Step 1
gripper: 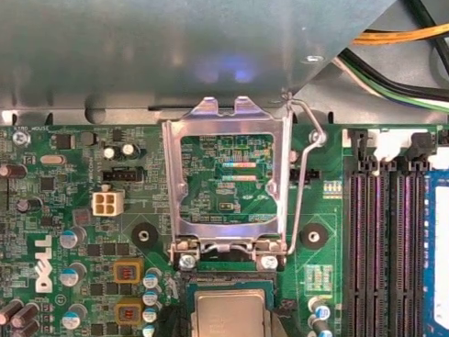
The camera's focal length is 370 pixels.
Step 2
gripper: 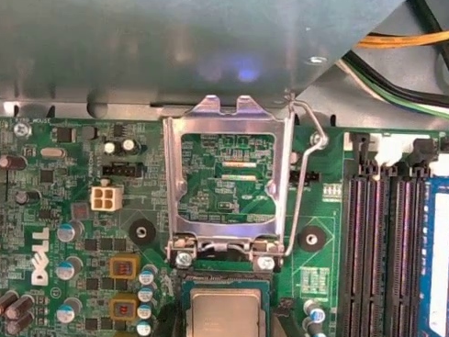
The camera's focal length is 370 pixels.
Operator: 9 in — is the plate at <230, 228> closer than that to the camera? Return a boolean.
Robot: True
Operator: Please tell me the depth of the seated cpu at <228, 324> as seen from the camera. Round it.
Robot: 6 in
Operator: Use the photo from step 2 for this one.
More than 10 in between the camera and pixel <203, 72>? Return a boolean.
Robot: False
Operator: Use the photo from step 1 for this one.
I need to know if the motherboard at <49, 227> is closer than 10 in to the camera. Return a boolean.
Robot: True
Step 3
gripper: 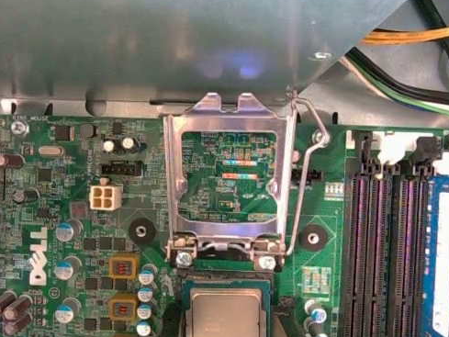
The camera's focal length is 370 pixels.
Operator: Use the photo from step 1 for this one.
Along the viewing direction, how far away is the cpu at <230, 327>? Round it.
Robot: 6 in
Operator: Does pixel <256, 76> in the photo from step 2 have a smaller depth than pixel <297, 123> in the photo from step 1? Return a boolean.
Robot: True
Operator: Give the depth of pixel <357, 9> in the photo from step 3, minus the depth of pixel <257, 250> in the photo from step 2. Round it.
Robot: -4 in
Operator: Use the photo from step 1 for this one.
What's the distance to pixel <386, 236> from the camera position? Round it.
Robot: 6 in
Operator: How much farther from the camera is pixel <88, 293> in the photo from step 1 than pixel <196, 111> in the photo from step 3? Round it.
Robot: 1 in
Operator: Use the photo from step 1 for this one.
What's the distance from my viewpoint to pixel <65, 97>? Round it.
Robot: 6 in
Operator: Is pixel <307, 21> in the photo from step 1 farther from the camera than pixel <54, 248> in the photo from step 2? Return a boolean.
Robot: False
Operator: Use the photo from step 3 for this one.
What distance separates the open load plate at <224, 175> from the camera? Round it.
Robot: 6 in
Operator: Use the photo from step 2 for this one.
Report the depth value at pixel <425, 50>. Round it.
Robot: 7 in
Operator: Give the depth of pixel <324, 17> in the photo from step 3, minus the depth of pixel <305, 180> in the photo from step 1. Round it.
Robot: -3 in
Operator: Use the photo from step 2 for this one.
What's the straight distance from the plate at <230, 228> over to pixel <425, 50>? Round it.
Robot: 5 in
